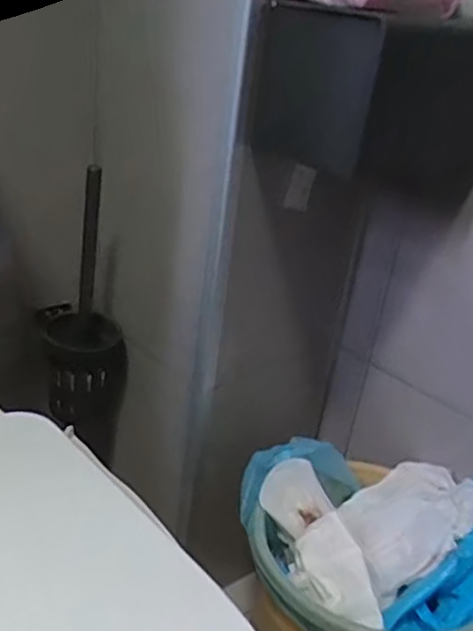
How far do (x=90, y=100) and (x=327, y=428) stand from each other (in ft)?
1.689

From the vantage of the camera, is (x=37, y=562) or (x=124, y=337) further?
(x=124, y=337)

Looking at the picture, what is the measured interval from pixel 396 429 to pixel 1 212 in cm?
56.1

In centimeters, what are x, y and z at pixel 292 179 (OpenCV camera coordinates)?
(5.8, -14.1, 72.0)

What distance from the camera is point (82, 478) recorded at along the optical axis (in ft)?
1.971

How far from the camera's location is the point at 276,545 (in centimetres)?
74.9

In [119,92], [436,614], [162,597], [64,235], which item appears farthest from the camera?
[64,235]

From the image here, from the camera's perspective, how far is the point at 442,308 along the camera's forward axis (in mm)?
814

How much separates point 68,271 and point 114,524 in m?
0.360

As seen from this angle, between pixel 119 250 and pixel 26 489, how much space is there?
323 mm

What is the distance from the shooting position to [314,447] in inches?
31.23

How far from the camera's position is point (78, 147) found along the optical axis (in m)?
0.788

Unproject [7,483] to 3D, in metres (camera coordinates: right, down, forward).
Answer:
(-0.208, 0.152, 0.593)

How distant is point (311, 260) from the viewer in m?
0.870

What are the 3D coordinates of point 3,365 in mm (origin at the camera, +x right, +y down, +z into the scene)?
(-300, 64, 847)

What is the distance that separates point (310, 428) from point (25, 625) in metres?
0.482

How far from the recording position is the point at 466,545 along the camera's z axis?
688mm

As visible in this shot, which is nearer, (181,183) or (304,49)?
(304,49)

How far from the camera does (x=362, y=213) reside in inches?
32.57

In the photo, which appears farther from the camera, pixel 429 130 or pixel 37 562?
pixel 429 130

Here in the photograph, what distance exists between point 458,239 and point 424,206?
53 millimetres

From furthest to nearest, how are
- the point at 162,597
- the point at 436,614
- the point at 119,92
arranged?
the point at 119,92
the point at 436,614
the point at 162,597

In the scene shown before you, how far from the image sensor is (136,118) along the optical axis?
0.733 meters
